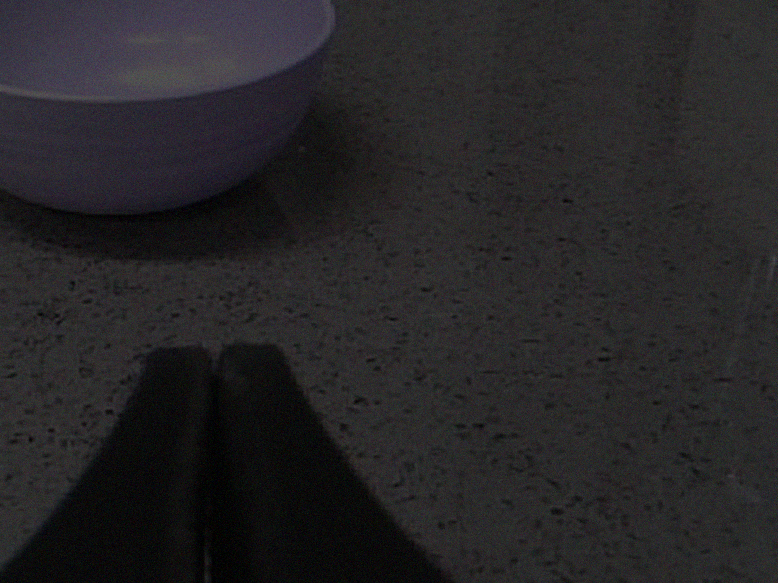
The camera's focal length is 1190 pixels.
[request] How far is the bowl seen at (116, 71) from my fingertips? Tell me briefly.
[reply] It's 31.2 cm.
